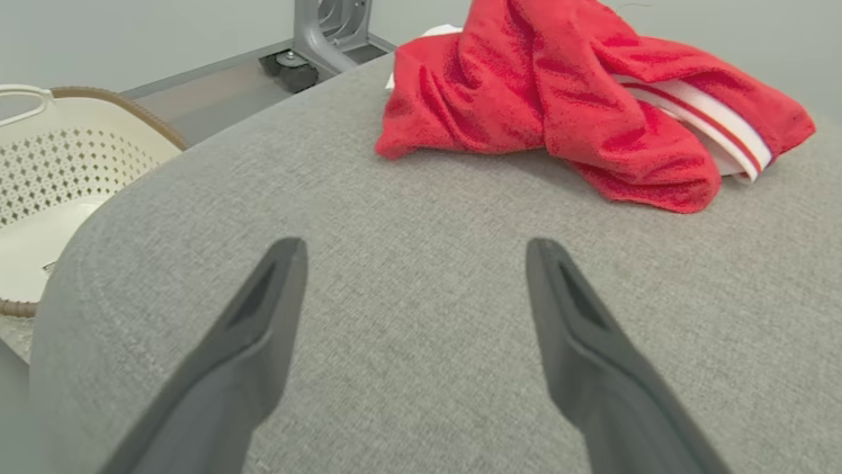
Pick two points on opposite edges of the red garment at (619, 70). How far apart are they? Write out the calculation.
Actual span ≈ 20.0 cm
Opposite edges: (432, 36), (797, 103)
Apparent span = √((797 − 432)² + (103 − 36)²) = 371 px
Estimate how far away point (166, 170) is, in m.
0.28
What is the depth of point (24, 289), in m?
0.60
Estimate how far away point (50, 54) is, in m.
0.64
